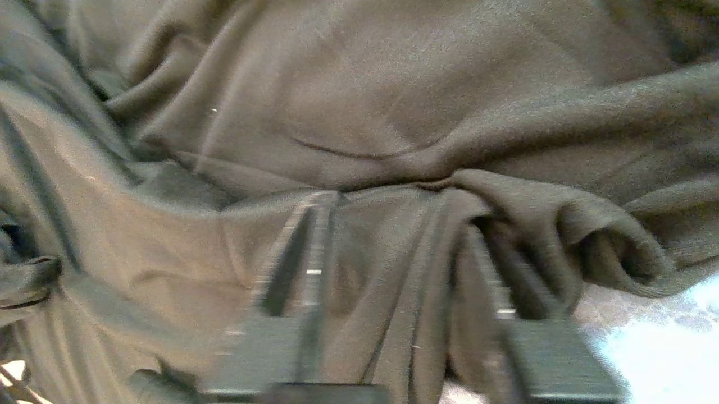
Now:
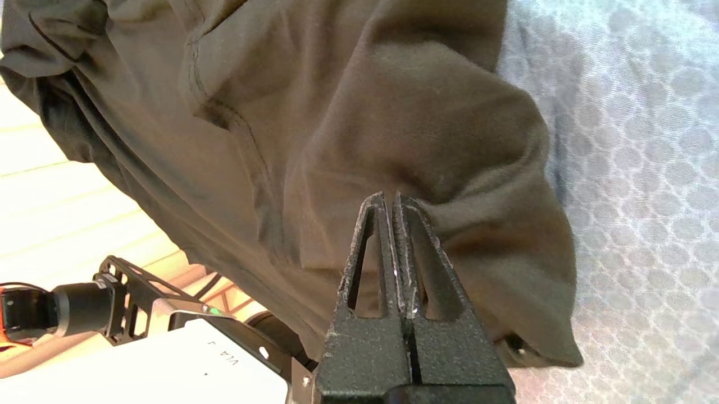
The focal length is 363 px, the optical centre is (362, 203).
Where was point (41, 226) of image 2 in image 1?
out of view
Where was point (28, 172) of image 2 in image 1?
out of view
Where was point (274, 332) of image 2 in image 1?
out of view
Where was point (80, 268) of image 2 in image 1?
out of view
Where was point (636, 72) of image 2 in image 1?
out of view
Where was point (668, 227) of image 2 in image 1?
out of view
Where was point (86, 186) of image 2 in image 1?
out of view
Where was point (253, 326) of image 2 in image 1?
out of view
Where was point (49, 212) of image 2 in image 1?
out of view
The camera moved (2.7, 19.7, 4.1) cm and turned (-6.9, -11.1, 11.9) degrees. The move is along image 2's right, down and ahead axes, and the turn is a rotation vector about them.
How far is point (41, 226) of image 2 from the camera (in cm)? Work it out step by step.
Match in image 1: out of view, so can't triangulate
Estimated depth: about 104.4 cm
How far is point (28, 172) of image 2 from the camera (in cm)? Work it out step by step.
Match in image 1: out of view, so can't triangulate
Estimated depth: about 98.9 cm
